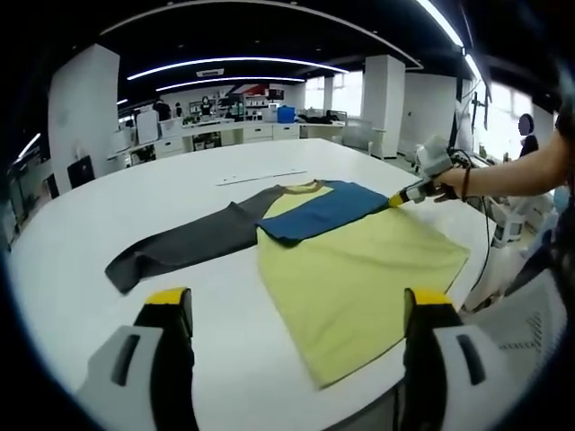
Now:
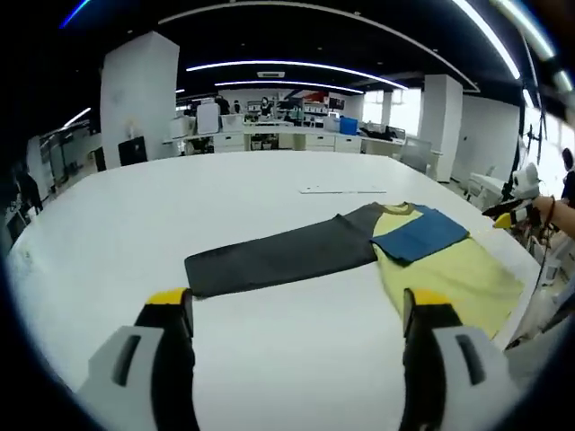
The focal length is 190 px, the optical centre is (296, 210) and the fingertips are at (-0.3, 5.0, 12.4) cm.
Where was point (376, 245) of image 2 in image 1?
[260, 228]
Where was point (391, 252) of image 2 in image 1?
[274, 234]
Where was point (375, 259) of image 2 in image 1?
[256, 242]
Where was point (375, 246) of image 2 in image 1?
[258, 229]
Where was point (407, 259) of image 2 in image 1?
[293, 239]
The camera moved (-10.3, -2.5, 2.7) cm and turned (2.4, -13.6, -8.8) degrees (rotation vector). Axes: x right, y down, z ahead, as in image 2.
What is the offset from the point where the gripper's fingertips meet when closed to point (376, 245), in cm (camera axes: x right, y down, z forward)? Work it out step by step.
Match in image 1: (260, 228)
Lens distortion: too large to triangulate
Estimated depth ≈ 32.0 cm
Right of the camera ≈ 14.7 cm
Down from the camera ≈ 6.3 cm
Offset = (right, down, depth) - fingertips = (14.7, 6.3, 32.0) - (-0.3, 5.0, 12.4) = (15.0, 1.3, 19.6) cm
Is that point where the fingertips would close? no
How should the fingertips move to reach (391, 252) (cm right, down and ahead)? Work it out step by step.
Match in image 1: (274, 234)
Lens distortion: too large to triangulate
Estimated depth ≈ 29.9 cm
Right of the camera ≈ 16.7 cm
Down from the camera ≈ 7.4 cm
Offset = (right, down, depth) - fingertips = (16.7, 7.4, 29.9) - (-0.3, 5.0, 12.4) = (17.0, 2.4, 17.5) cm
Is that point where the fingertips would close? no
